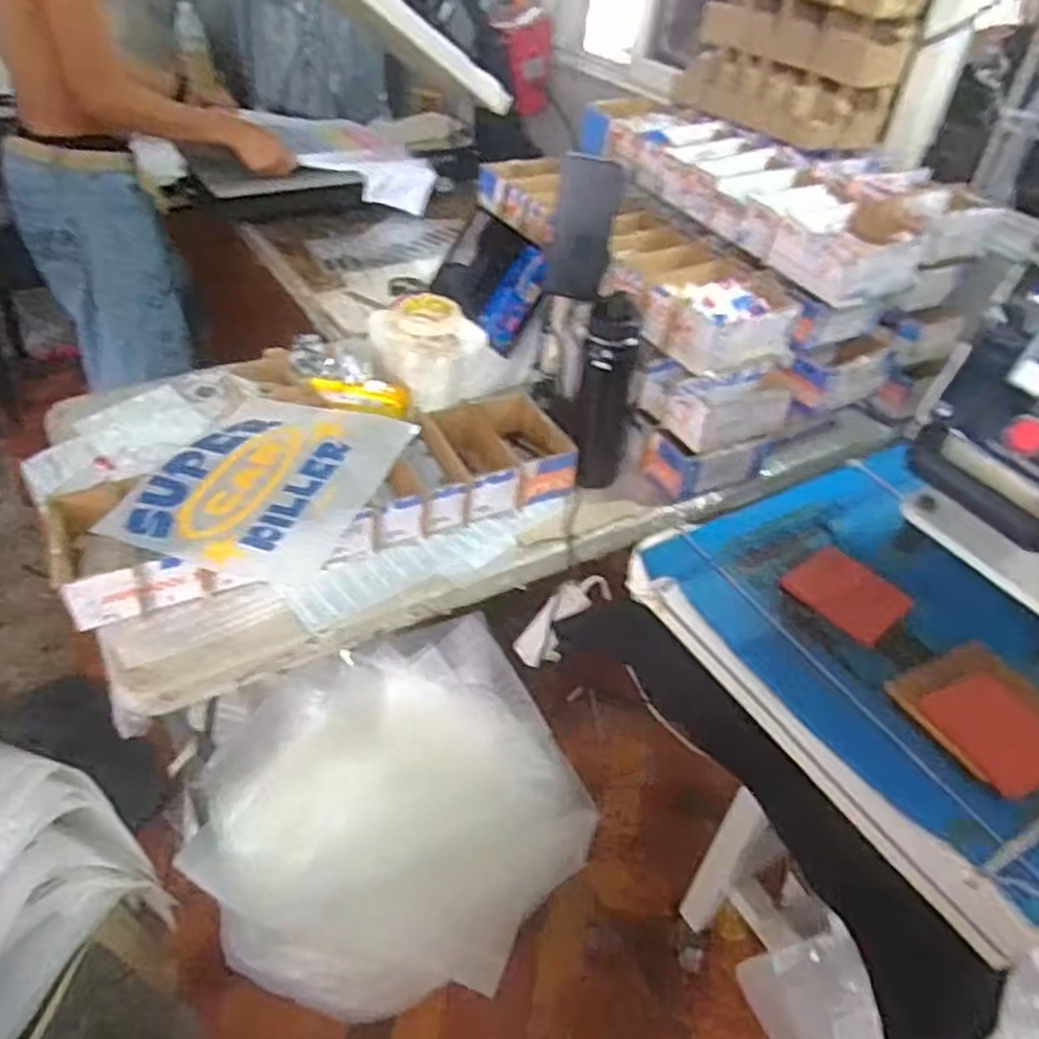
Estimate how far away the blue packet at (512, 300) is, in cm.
120.1
